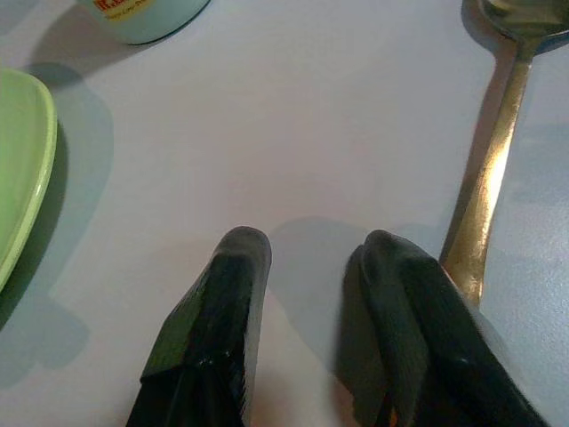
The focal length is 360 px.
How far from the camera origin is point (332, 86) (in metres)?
0.125

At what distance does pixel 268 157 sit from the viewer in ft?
0.403

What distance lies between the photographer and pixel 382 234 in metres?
0.103

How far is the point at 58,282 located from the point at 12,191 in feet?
0.135

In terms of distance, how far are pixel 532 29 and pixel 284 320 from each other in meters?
0.114

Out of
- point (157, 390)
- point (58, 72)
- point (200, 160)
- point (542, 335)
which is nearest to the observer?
point (157, 390)

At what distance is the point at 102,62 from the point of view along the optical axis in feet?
0.583

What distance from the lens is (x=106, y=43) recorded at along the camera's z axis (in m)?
0.183

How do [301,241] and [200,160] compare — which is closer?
[301,241]

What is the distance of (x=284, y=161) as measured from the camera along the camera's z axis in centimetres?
12.0

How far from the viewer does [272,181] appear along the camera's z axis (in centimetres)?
11.9

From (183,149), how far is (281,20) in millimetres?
67

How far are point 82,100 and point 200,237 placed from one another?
0.107 meters

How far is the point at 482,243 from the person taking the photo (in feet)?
0.300

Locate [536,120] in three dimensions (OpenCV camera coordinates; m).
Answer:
(0.070, -0.026, 0.101)

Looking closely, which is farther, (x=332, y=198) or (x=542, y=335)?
(x=332, y=198)

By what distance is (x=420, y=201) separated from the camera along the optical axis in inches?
3.98

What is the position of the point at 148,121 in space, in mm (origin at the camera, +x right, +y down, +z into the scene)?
(-58, -38, 151)

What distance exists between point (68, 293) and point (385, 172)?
118mm

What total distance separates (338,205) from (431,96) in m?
0.045

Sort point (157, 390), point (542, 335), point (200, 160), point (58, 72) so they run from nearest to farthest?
point (157, 390)
point (542, 335)
point (200, 160)
point (58, 72)

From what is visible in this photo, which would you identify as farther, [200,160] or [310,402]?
[200,160]

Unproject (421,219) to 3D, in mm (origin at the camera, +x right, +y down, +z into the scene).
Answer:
(37, 2, 99)
